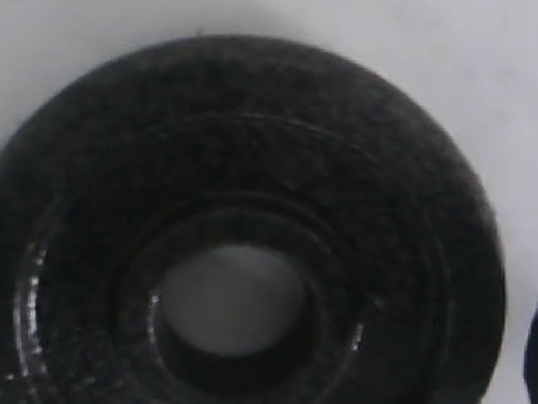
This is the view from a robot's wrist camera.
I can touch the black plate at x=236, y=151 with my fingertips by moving 0.001 m to the left, 0.034 m up and 0.004 m back.
